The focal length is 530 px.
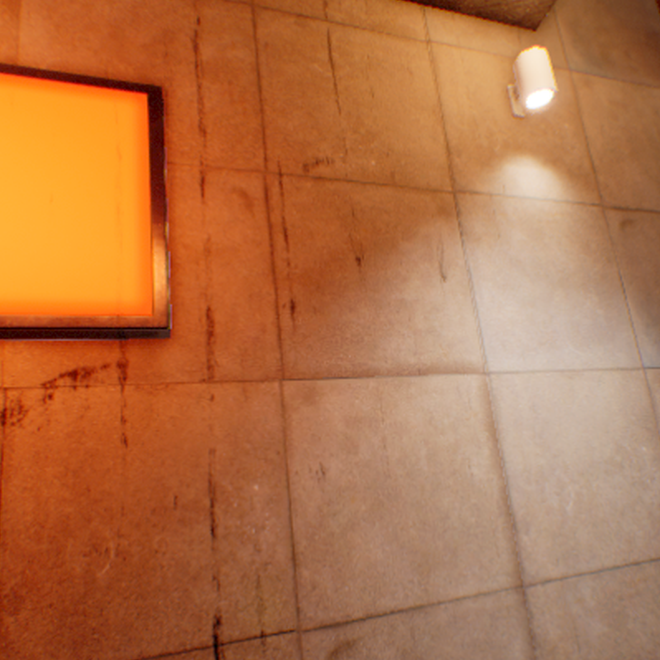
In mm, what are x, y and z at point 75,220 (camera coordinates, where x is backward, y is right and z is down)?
(-3285, -1437, -601)

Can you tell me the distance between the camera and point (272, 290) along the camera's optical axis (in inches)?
143

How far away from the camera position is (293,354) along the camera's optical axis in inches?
138

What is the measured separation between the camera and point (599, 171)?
15.9 feet

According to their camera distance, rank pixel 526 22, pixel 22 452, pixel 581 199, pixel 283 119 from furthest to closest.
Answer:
1. pixel 526 22
2. pixel 581 199
3. pixel 283 119
4. pixel 22 452

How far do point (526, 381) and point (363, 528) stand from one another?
1676 millimetres

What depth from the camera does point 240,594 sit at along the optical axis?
2.90 metres

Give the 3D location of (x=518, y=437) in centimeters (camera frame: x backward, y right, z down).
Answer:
(-366, 138, 79)

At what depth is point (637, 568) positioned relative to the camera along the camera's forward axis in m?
3.50

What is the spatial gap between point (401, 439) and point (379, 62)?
3.14 metres

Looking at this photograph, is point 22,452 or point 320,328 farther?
point 320,328

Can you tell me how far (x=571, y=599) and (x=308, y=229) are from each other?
3159mm

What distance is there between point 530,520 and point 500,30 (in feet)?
14.6

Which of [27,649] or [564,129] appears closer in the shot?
[27,649]

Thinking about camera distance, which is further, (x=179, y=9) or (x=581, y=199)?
(x=581, y=199)

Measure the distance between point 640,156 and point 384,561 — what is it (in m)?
4.55

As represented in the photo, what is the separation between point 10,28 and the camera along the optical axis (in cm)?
387

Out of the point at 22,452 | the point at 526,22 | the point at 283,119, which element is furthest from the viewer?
the point at 526,22

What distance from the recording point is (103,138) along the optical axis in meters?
3.52

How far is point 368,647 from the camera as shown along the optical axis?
9.62ft

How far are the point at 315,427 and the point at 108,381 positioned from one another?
4.04ft

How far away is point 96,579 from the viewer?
2789 millimetres

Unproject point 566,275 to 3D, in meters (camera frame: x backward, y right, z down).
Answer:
(-4.31, 1.98, -0.44)
